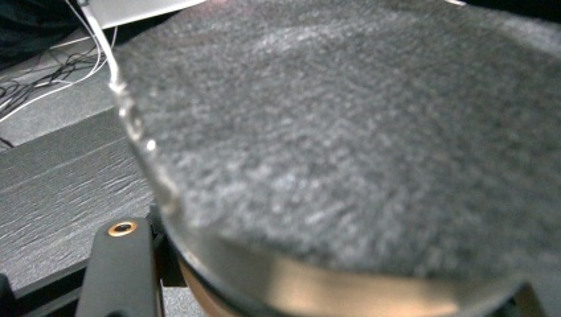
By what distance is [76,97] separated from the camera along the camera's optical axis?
1530mm

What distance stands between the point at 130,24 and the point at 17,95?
27.97 inches

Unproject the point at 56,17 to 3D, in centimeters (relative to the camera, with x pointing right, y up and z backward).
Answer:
(-121.0, 76.1, -153.6)

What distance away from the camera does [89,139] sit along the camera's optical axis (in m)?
0.299

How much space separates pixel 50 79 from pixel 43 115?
31.6cm

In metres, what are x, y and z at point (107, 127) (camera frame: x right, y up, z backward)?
(-0.189, 0.034, -0.313)

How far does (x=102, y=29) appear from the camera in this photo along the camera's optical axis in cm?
152.0

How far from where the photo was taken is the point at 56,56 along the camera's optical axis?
1.695 metres

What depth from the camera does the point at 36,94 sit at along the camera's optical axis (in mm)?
1542

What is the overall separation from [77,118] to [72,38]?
0.612m

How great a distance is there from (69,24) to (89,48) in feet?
0.598

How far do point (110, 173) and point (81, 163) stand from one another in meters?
0.040

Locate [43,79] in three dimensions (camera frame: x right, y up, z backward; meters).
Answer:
(-1.355, 0.450, -1.623)

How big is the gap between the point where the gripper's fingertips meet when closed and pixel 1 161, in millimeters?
331

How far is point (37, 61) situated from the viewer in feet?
5.405

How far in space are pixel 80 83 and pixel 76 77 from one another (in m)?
0.073

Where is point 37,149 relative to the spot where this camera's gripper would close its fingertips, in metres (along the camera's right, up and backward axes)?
(-0.259, 0.017, -0.178)

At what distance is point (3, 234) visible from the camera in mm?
230

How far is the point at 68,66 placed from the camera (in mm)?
1693

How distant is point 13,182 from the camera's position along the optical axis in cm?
26.4
